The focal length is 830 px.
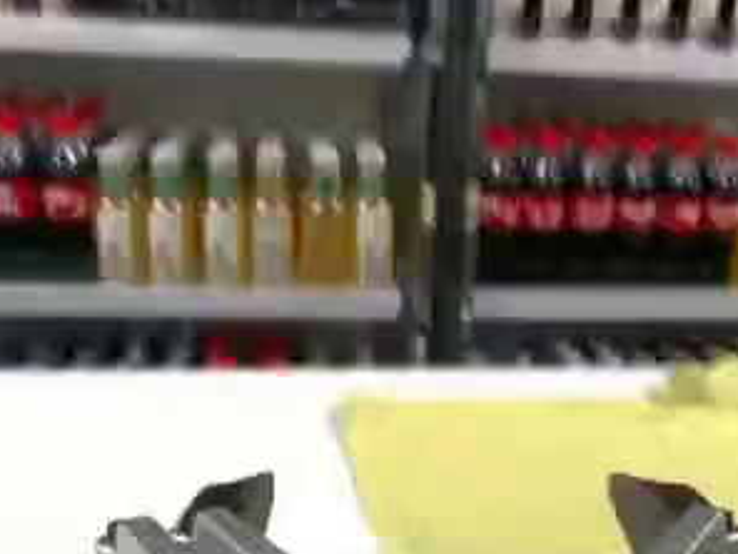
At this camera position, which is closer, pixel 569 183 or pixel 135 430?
pixel 135 430

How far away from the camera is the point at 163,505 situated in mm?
471

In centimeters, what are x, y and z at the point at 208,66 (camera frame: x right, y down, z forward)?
(-27.4, -36.0, 142.2)

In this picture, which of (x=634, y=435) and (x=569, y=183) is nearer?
(x=634, y=435)

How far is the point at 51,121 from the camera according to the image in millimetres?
1158

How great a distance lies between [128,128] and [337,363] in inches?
21.08

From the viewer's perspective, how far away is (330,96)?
146.0 cm

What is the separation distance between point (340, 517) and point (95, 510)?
5.37 inches

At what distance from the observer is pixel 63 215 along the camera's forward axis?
1149 mm

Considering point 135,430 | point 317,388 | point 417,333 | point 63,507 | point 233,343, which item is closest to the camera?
point 63,507

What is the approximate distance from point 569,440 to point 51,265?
850 mm

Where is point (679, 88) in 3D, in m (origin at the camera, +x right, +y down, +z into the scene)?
(0.573, -0.347, 1.497)

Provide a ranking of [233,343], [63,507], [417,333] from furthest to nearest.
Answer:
[233,343]
[417,333]
[63,507]

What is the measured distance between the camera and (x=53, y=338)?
53.61 inches

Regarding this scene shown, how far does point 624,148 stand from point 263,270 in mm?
573

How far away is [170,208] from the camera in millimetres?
1164

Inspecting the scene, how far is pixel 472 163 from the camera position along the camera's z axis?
108.3 cm

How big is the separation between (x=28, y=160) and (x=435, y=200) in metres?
0.556

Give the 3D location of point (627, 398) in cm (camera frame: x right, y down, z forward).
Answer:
(20.8, 9.8, 65.5)

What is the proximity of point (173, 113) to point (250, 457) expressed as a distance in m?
1.018

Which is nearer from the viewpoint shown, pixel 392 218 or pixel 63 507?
pixel 63 507

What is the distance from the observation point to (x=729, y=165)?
1238mm

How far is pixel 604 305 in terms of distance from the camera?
121.7 cm
